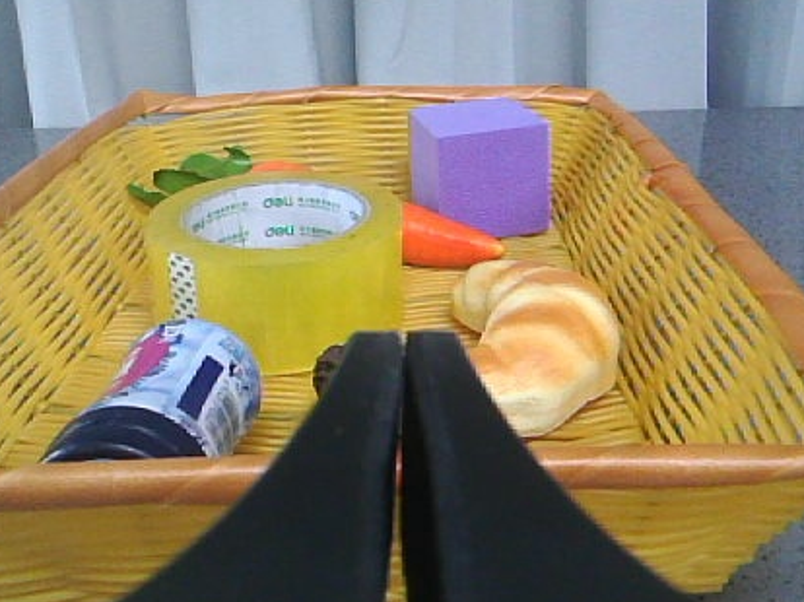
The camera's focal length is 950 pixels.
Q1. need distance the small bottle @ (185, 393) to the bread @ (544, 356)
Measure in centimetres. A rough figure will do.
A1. The distance is about 12 centimetres.

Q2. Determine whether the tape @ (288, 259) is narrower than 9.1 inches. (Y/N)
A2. Y

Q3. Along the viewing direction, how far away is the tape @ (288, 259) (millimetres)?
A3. Somewhere near 365 millimetres.

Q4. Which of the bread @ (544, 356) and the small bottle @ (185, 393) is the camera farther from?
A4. The bread, I'd say.

